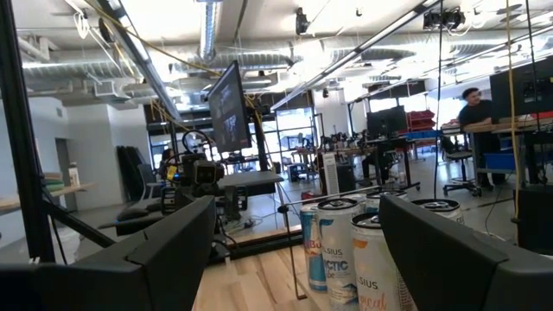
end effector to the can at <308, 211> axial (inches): 12
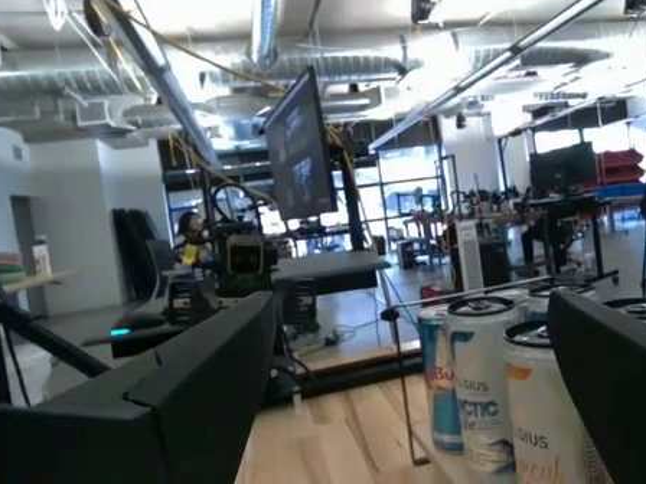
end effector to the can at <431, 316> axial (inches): 12
